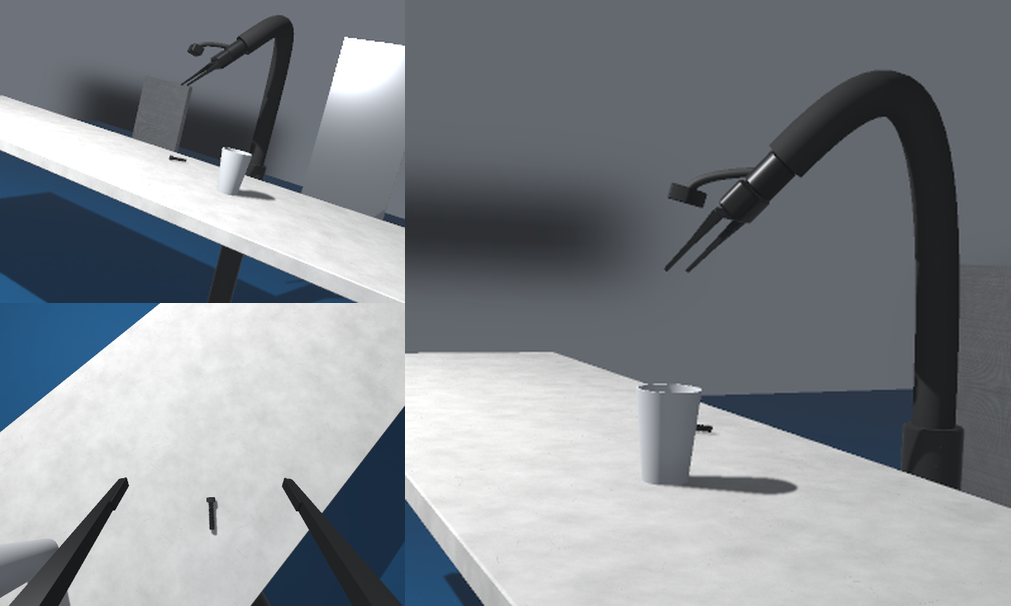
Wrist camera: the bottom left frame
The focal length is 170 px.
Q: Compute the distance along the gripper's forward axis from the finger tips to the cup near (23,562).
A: Something like 57 mm.
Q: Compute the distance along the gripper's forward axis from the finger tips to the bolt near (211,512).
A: Something like 137 mm.
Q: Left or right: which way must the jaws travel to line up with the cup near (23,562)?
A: Left, judging by the image.
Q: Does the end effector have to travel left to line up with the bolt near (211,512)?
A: No
